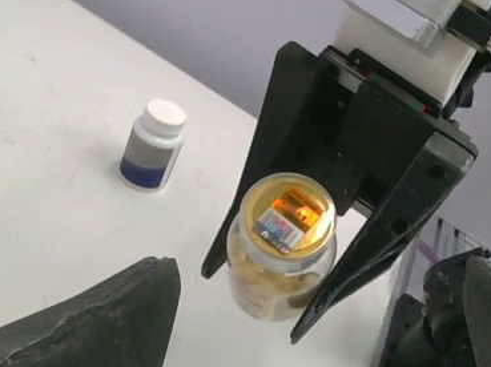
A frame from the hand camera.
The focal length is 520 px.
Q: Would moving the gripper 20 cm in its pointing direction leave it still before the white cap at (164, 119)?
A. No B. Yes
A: B.
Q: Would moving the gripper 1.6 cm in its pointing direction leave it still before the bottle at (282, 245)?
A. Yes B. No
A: A.
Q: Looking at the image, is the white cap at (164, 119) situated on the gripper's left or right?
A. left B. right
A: A.
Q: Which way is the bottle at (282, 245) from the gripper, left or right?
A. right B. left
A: B.
